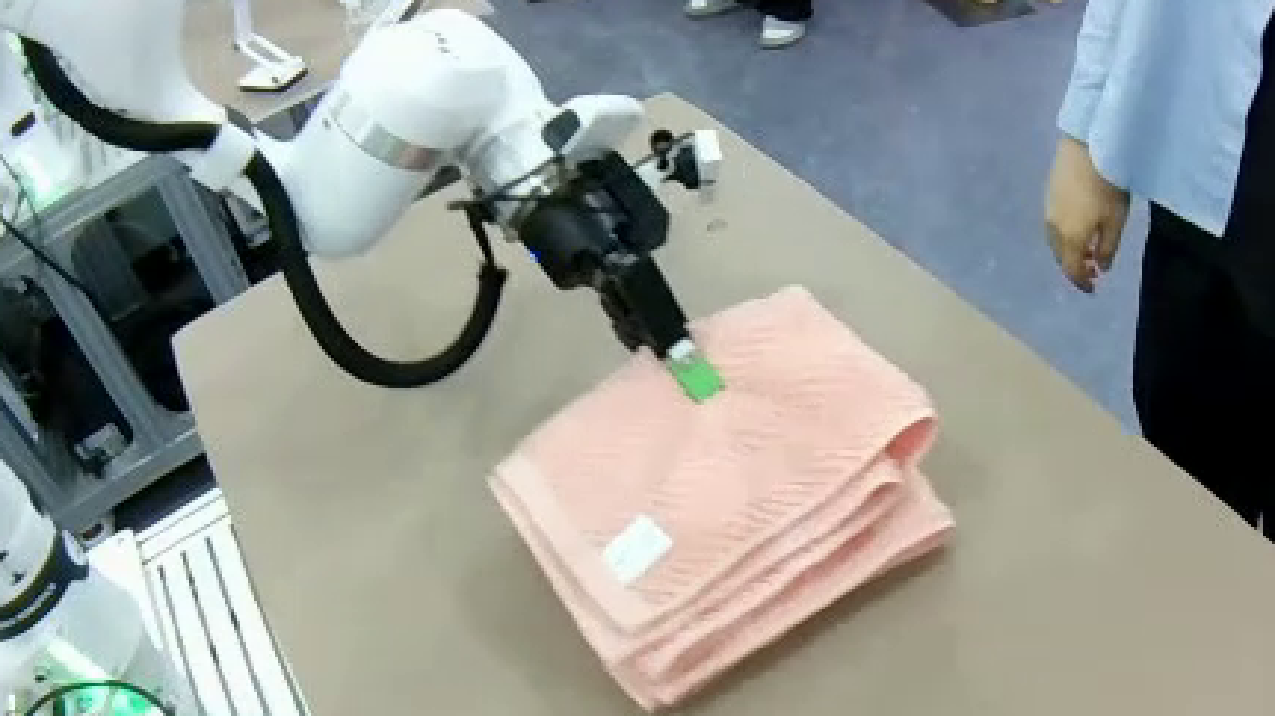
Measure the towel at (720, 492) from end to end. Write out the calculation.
Physical size ≈ 25.8 cm
Endpoints: (556, 592), (908, 379)
Size in the image = sqrt((908 - 556)^2 + (592 - 379)^2) = 411 px
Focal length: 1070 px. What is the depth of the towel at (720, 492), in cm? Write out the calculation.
Distance from the camera = focal length * physical size / size in the image = 1070 * 25.8 / 411 = 67.2 cm
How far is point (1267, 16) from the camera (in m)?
0.577
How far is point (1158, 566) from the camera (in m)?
0.678
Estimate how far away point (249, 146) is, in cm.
61.6
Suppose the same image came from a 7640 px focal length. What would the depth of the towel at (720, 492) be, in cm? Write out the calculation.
Distance from the camera = focal length * physical size / size in the image = 7640 * 25.8 / 411 = 479.6 cm
